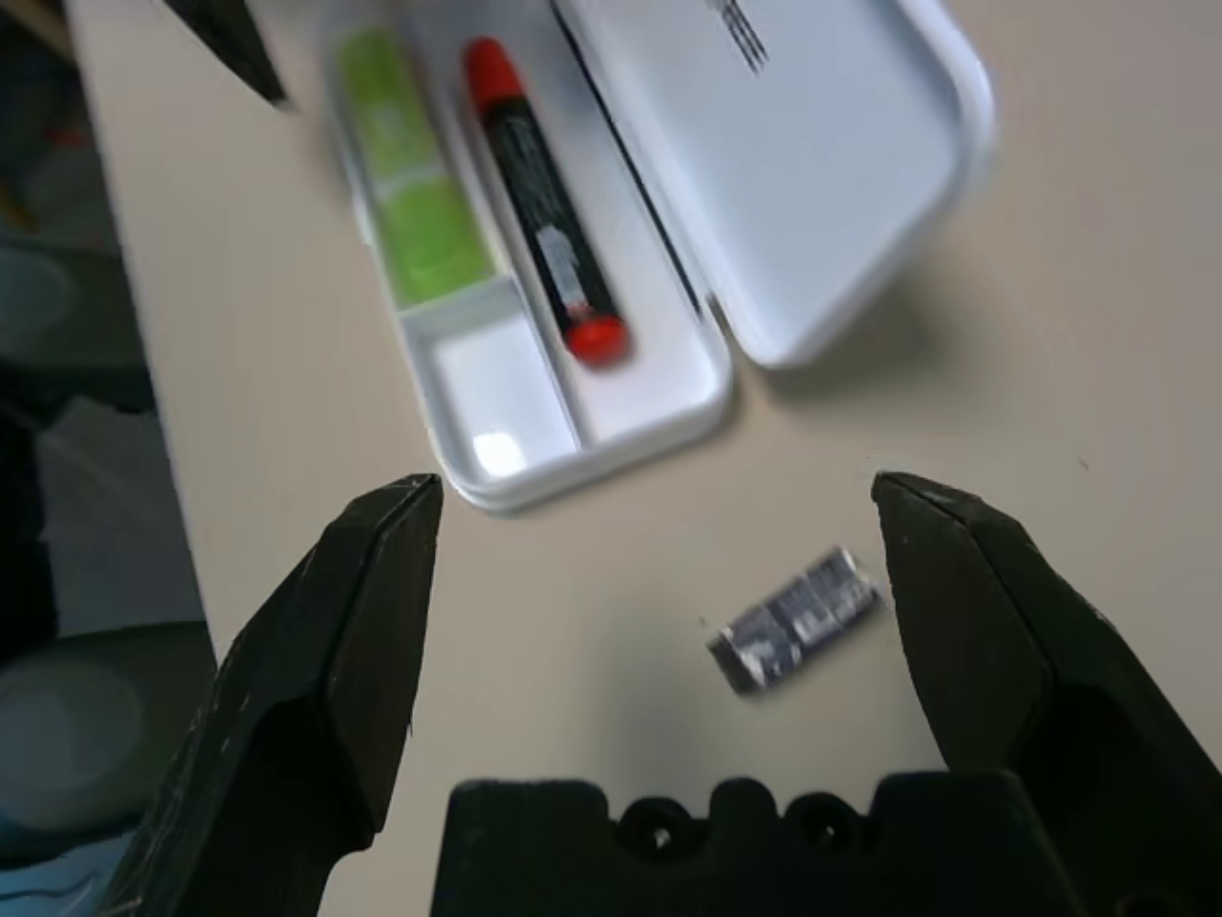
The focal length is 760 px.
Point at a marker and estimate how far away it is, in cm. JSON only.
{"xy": [579, 295], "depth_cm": 21.3}
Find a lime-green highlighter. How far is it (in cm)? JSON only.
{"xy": [430, 239], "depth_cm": 22.9}
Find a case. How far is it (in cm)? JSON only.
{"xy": [760, 153], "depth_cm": 19.3}
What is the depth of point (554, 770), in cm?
18.9
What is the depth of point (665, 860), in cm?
5.7
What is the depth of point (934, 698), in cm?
9.9
